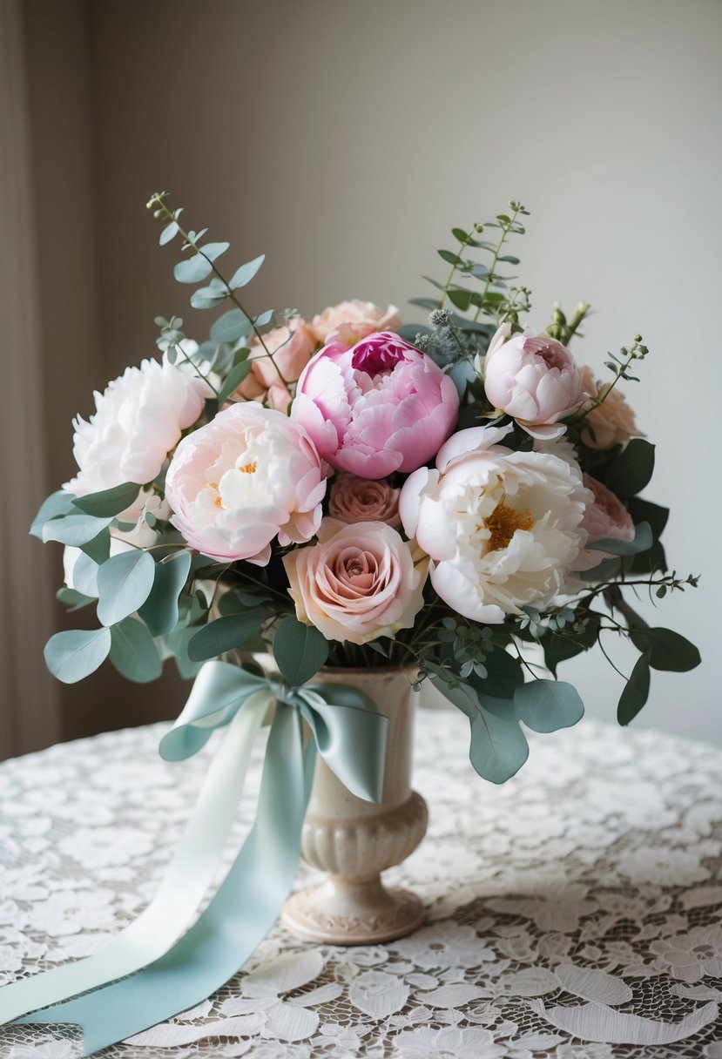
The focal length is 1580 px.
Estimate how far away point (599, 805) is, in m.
1.36
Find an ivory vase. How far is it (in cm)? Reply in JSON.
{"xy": [362, 833], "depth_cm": 110.5}
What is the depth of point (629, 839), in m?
1.28
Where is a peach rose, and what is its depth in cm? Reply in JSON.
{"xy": [356, 582], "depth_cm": 96.7}
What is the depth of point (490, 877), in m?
1.21
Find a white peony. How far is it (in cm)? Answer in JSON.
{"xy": [495, 524], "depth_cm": 96.9}
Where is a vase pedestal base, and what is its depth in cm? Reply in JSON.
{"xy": [352, 912], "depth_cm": 112.4}
